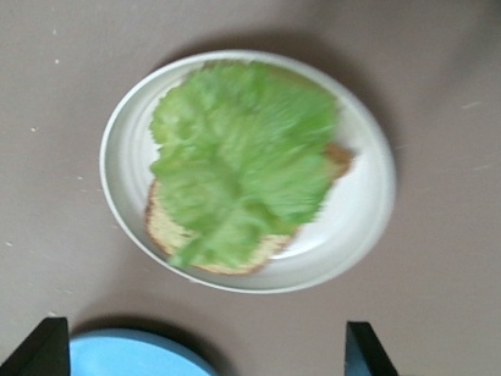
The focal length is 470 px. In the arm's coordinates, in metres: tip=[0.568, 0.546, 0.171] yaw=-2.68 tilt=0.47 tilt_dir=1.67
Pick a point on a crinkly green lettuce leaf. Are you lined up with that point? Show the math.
Crinkly green lettuce leaf: pixel (243, 132)
Spot straight below the gripper: (266, 124)
Gap right in the image ~ -0.014 m
Gap up in the image ~ -0.006 m
Image right, in the arm's axes = (cos(yaw), sin(yaw)) = (cos(-2.68), sin(-2.68)) = (-0.895, -0.445)
Image up, in the arm's axes = (-sin(yaw), cos(yaw)) = (0.445, -0.895)
Move = gap right * image right + gap up * image up = -0.014 * (-0.895, -0.445) + (-0.006) * (0.445, -0.895) = (0.010, 0.012) m
Target = tip + move = (0.568, 0.546) + (0.010, 0.012) = (0.578, 0.558) m
Distance to move = sqrt(0.010**2 + 0.012**2) = 0.016 m
Lined up (within 0.02 m)? 0.016 < 0.02, so yes
